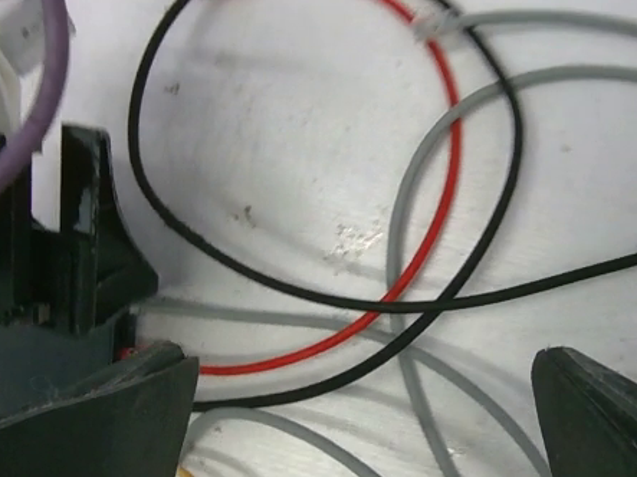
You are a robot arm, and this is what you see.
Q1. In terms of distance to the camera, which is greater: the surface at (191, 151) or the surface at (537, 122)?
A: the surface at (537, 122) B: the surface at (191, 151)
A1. B

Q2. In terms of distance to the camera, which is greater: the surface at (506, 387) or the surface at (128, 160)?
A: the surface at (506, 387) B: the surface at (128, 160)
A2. B

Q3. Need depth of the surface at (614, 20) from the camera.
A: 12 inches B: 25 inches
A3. A

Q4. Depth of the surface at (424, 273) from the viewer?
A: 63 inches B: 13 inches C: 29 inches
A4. B

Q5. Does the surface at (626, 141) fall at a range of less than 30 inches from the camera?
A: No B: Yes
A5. B

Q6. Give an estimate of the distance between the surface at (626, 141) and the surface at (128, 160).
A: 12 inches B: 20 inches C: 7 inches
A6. A

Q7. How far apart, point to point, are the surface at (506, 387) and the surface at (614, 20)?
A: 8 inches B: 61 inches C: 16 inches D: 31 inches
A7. A

